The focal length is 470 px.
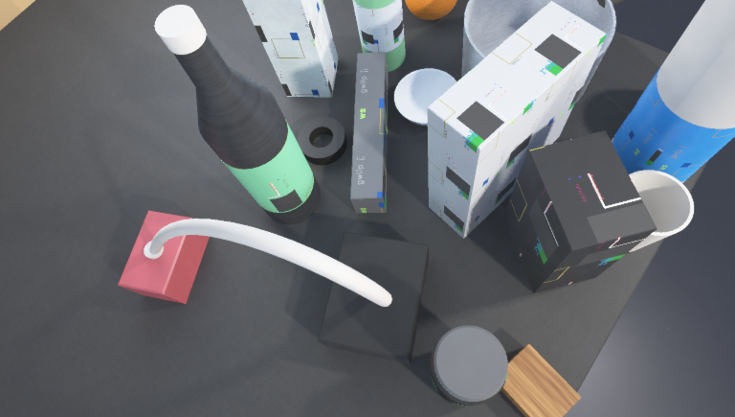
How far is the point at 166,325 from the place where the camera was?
0.557 m

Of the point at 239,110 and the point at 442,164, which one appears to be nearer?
the point at 239,110

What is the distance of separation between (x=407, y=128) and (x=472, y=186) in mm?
220

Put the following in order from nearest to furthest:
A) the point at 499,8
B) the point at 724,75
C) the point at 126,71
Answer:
the point at 724,75, the point at 499,8, the point at 126,71

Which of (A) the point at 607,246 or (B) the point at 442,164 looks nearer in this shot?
(A) the point at 607,246

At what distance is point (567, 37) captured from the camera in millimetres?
392

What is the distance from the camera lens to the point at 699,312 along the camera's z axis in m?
1.306

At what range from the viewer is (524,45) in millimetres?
394

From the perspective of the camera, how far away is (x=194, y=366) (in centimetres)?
53.4

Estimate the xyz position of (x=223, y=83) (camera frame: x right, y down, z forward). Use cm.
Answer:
(-11.6, -10.0, 37.6)

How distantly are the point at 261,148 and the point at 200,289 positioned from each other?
234 mm

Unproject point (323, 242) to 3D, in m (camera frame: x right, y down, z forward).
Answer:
(-0.053, 0.041, 0.573)

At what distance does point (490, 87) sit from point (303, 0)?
0.815 feet

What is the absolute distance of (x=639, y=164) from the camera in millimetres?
489

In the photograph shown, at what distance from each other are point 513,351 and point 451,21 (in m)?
0.465

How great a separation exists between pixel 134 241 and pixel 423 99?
0.425 meters

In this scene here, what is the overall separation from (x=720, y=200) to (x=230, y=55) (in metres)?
1.480

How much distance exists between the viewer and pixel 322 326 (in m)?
0.481

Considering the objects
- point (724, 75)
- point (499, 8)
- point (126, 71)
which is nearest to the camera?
point (724, 75)

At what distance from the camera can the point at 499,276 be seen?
53.0 centimetres

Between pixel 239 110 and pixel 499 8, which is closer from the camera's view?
pixel 239 110

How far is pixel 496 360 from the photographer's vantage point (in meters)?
0.361

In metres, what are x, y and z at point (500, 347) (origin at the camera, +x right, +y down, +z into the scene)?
(0.103, 0.108, 0.364)
